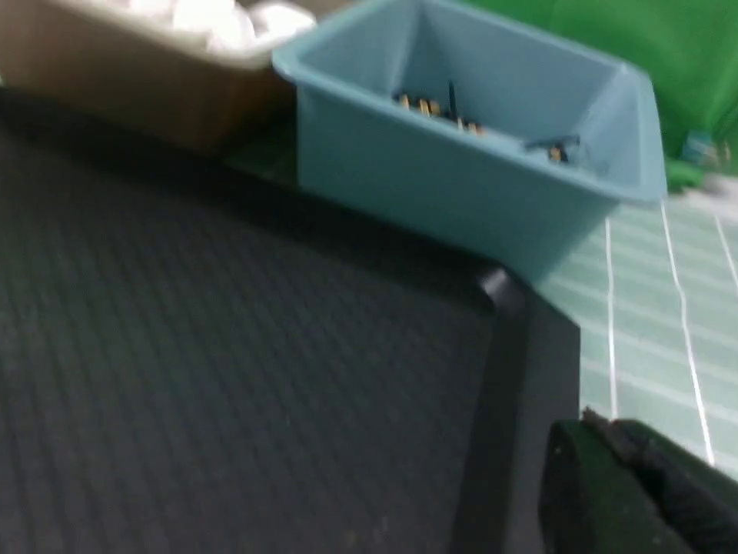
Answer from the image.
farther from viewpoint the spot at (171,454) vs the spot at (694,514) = the spot at (171,454)
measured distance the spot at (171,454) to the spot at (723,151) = 21.4 inches
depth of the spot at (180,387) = 11.0 inches
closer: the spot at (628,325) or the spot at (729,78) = the spot at (628,325)
